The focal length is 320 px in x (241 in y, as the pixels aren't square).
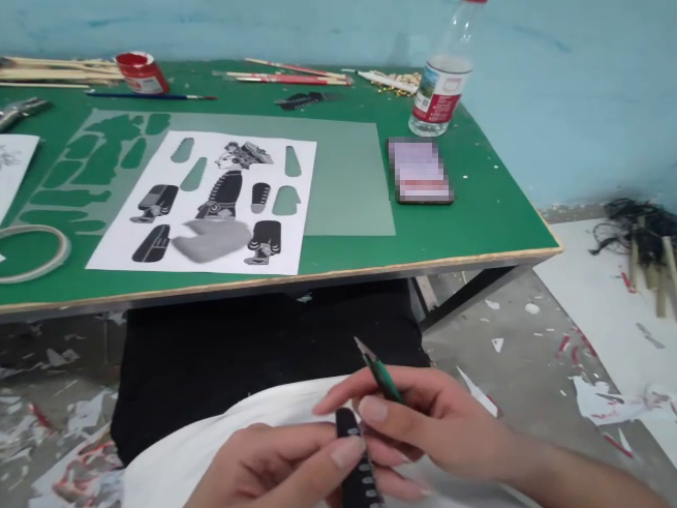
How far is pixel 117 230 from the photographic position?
1.282ft

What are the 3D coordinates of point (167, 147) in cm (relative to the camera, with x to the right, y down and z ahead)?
(-23.1, -19.2, 47.9)

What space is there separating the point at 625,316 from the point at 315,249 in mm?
1350

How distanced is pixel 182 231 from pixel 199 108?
0.304 metres

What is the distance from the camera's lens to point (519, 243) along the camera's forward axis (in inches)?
15.41

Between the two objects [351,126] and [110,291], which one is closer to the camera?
[110,291]

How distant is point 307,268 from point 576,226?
1473 millimetres

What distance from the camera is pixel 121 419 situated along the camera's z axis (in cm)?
42.0

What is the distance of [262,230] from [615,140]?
1415 mm

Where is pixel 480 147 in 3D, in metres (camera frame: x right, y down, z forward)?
(0.230, -0.229, 0.511)

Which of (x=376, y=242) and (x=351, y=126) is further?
(x=351, y=126)

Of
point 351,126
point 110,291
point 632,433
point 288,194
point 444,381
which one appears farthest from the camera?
point 632,433

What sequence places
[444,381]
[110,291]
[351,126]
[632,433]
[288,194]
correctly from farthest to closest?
1. [632,433]
2. [351,126]
3. [288,194]
4. [110,291]
5. [444,381]

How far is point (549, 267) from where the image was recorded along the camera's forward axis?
1.193 m

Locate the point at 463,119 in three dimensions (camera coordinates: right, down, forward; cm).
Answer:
(22.0, -31.1, 55.5)

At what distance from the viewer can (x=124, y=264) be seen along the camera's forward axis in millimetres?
363

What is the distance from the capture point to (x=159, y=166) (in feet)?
1.497

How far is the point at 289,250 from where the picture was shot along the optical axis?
37.6 centimetres

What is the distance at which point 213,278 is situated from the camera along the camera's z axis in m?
0.358

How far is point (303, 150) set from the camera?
0.489 meters

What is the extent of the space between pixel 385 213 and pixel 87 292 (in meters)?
0.340

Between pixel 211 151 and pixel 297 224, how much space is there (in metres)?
0.202
